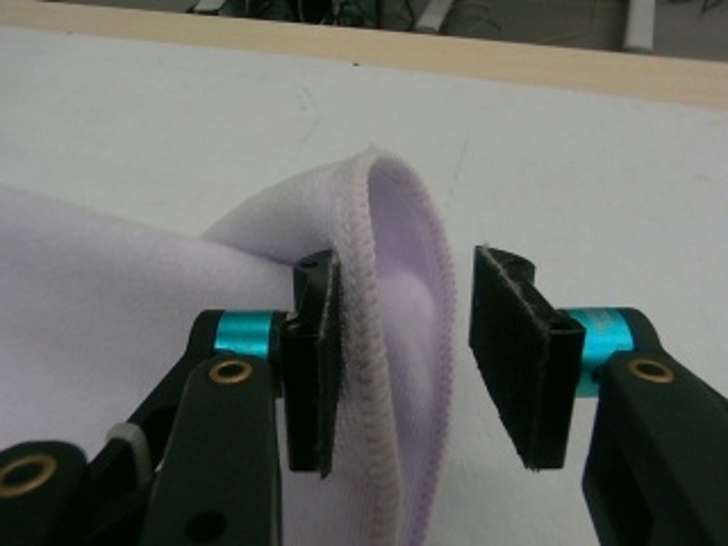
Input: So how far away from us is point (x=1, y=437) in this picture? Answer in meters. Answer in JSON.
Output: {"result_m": 0.141}
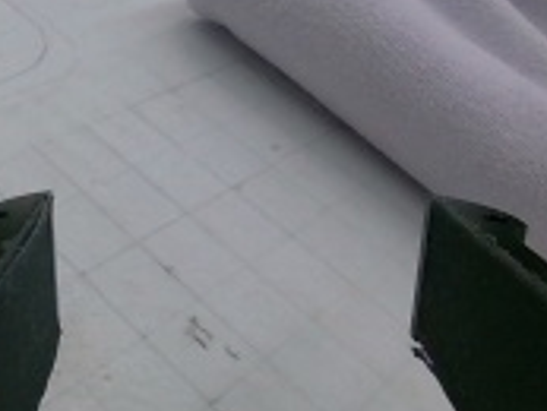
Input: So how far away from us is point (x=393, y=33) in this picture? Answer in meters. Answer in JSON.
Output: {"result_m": 0.231}
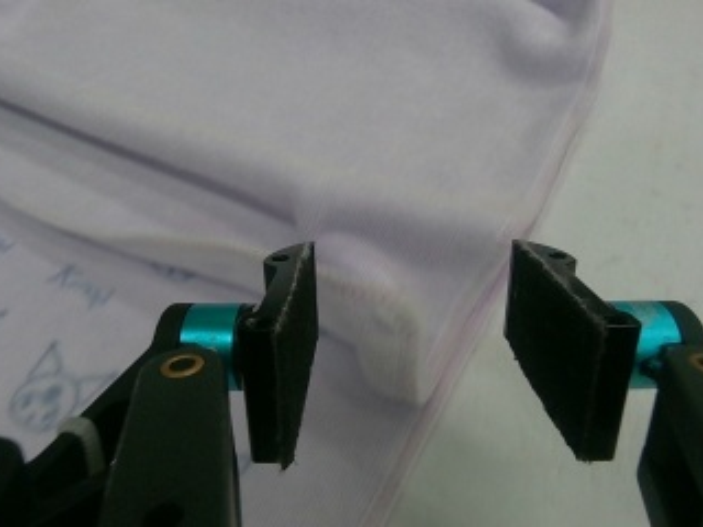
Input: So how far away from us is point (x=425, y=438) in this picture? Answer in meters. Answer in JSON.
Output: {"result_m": 0.132}
